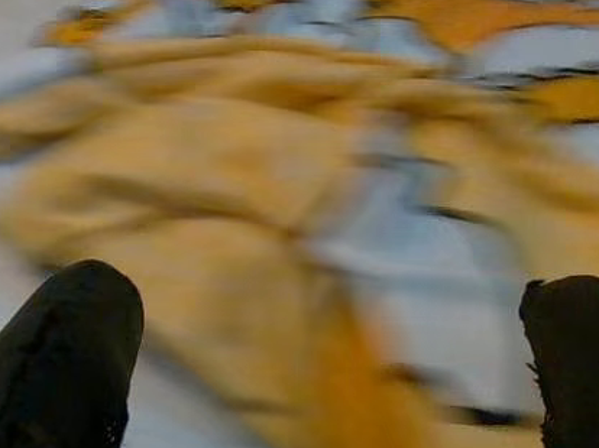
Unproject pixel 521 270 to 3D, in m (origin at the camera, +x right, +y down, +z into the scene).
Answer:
(0.088, 0.019, 0.235)

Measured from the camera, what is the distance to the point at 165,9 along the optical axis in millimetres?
521

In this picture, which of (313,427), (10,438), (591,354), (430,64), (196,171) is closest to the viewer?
(10,438)

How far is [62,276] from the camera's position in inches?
3.59

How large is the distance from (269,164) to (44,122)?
0.468 ft

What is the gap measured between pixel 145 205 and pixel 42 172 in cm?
6.4

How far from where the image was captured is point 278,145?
26.8cm

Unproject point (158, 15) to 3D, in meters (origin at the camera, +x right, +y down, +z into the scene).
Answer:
(-0.123, -0.180, 0.512)

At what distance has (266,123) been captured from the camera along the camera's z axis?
0.280 meters

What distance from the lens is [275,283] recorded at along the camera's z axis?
9.53 inches

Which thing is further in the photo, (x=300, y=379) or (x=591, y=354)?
(x=300, y=379)

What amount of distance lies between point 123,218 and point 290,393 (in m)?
0.110

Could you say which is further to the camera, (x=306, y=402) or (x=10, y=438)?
(x=306, y=402)

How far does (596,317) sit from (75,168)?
246 millimetres

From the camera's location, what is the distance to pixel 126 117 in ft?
0.972

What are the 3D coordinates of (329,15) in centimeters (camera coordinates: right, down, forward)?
(2.5, -18.0, 51.4)

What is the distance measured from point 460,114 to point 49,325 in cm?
26.9

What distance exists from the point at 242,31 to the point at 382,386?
368 mm

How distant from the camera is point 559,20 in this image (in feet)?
1.575

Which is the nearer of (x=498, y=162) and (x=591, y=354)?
(x=591, y=354)

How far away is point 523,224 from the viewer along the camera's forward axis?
269mm

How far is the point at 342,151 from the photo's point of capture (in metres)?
0.262

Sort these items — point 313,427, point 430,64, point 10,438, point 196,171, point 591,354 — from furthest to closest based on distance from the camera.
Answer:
point 430,64 > point 196,171 > point 313,427 > point 591,354 > point 10,438
